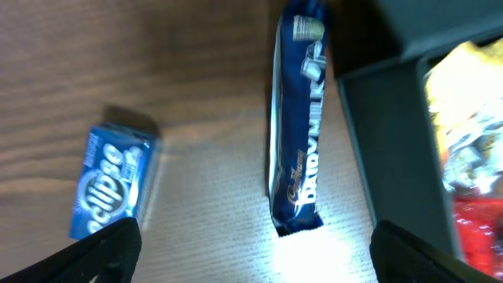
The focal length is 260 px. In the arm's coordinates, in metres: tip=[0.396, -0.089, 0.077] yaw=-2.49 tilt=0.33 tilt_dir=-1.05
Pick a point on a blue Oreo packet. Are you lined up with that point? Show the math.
Blue Oreo packet: pixel (118, 170)
Spot straight below the gripper: (246, 173)
Error right in the image ≈ -0.080 m
Error up in the image ≈ 0.008 m
Image right, in the arm's axes = (cos(yaw), sin(yaw)) = (cos(-2.49), sin(-2.49)) = (-0.795, -0.606)
Image up, in the arm's axes = (-sin(yaw), cos(yaw)) = (0.606, -0.795)
Move = error right × image right + error up × image up = -0.080 × (-0.795, -0.606) + 0.008 × (0.606, -0.795) = (0.068, 0.042) m
New position = tip + move = (0.396, -0.089) + (0.068, 0.042) = (0.464, -0.047) m
Distance to move = √(0.068² + 0.042²) = 0.080 m
Lined up (within 0.02 m)? 0.080 ≥ 0.02, so no
